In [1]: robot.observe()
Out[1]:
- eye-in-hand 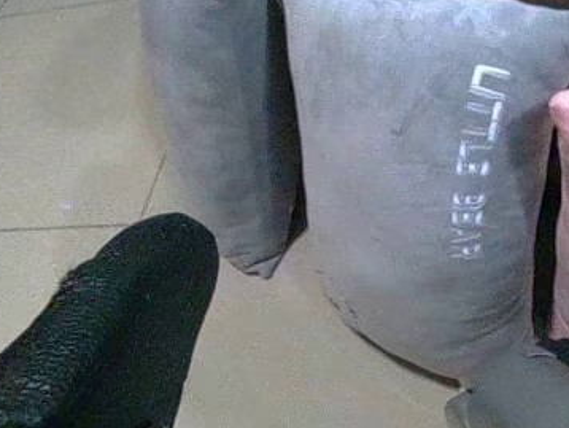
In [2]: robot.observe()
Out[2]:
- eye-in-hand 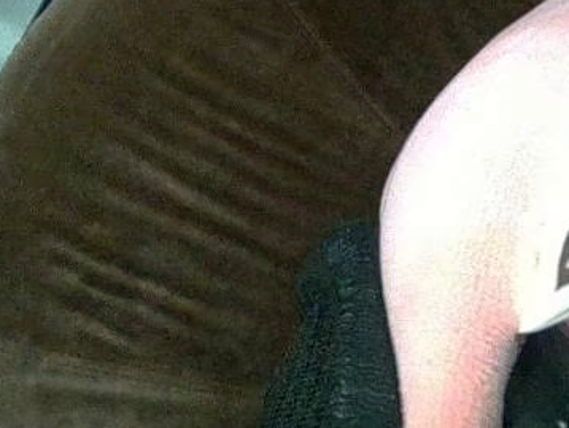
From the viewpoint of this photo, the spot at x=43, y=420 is 0.596 metres away.
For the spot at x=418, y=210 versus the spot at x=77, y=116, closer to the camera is the spot at x=418, y=210.
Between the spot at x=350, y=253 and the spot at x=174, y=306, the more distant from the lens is the spot at x=174, y=306.
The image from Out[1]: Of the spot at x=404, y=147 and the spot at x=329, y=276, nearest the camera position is the spot at x=404, y=147.
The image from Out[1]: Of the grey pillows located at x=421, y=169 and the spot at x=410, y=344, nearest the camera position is the grey pillows located at x=421, y=169.
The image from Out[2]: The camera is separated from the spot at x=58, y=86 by 0.615 metres.
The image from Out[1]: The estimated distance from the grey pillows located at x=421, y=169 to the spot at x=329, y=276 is 0.207 metres.
